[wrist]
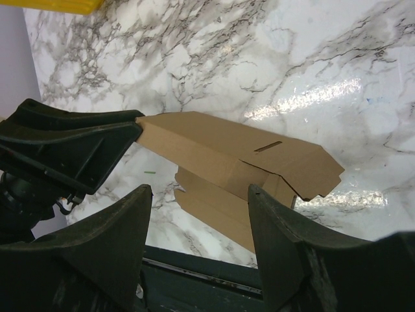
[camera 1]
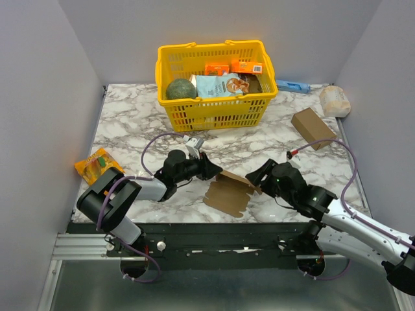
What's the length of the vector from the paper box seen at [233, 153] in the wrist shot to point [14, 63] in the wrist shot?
76.0 centimeters.

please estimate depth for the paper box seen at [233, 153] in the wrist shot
18.5 centimeters.

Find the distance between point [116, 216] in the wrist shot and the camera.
9.7 centimeters.

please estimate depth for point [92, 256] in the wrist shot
7.3 centimeters.

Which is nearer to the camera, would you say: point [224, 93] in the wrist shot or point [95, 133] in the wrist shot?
Point [95, 133] in the wrist shot.

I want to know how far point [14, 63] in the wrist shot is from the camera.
66.6 centimeters.

